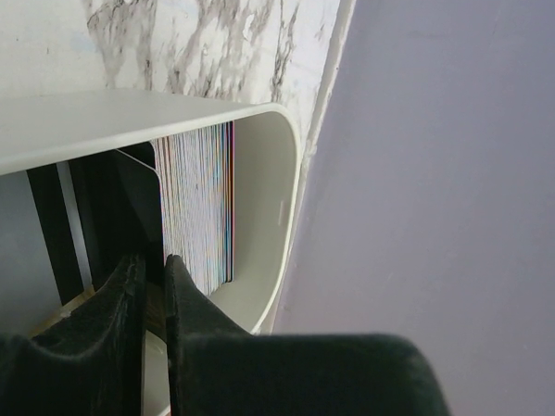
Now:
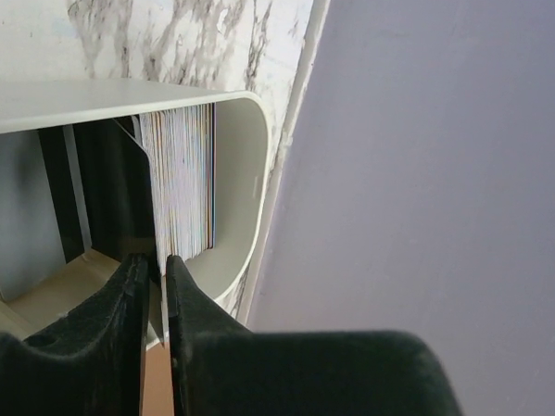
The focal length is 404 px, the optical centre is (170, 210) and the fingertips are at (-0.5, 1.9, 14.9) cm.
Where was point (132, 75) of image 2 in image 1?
[156, 89]
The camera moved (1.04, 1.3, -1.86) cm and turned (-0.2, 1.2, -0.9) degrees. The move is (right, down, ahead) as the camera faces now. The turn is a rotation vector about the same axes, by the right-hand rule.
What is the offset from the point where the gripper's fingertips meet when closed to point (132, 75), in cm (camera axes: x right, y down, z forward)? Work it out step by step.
Match in image 1: (156, 89)
Lens distortion: small
Corrected for the turn = (156, 89) rotated by (0.2, -1.2, 0.9) degrees = (149, 87)
Parallax in x = 149 − 132 = 17 px
Pixels from centre = 149 − 170 = -21 px
Depth = (focal length × move right − pixels from centre × move ahead) ÷ parallax = (404 × 1.04 − (-21) × (-1.86)) ÷ 17 = (420.16 − 39.06) ÷ 17 = 381.1 ÷ 17 = 22.4 cm
Right of the camera = (x − centre x) × depth ÷ focal length = (132 − 170) × 22.4 ÷ 404 = -2.1 cm
Down from the camera = (y − centre y) × depth ÷ focal length = (75 − 210) × 22.4 ÷ 404 = -7.5 cm
From the fingertips = (right, down, depth) − fingertips = (-2.1, -7.5, 22.4) − (-0.5, 1.9, 14.9) = (-1.6, -9.4, 7.5) cm
Between the fingers? no
